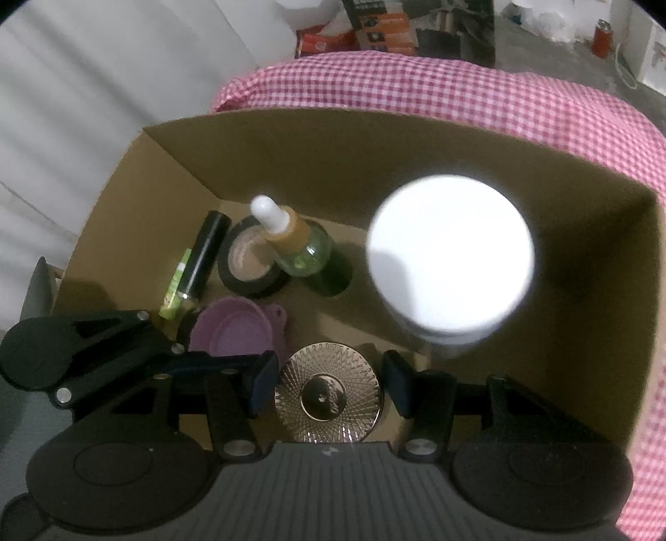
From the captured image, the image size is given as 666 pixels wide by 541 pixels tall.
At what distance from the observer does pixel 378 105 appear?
22.7 cm

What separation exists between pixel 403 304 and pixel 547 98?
0.230 meters

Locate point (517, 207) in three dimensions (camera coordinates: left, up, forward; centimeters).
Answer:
(-7.9, 3.3, 11.2)

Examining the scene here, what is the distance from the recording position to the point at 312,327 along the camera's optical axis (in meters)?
0.201

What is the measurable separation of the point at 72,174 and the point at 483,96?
1.113 m

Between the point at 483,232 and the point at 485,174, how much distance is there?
41 mm

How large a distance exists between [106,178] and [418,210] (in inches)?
45.51

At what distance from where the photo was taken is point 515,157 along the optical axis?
8.8 cm

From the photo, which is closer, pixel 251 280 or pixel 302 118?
pixel 302 118

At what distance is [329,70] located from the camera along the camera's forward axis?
23.6cm

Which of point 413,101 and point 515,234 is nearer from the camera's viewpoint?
point 515,234

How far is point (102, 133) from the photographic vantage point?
2.479 ft

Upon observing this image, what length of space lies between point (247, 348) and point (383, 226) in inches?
5.49

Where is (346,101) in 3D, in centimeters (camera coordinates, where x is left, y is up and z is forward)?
(-1.5, 16.0, 23.8)

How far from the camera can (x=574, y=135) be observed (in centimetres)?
15.6

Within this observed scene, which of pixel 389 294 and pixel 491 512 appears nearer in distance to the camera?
pixel 491 512

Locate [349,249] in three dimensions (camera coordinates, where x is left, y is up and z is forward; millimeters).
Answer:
(-13, 23, 209)

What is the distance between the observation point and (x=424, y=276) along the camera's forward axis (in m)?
0.083

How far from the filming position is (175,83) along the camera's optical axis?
2.777 feet

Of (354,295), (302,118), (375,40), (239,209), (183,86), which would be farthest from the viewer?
(183,86)

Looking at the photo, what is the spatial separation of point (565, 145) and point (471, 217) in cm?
17.1

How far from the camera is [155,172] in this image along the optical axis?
197mm

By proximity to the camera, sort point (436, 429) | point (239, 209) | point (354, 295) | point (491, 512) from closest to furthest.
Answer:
point (491, 512) → point (436, 429) → point (354, 295) → point (239, 209)
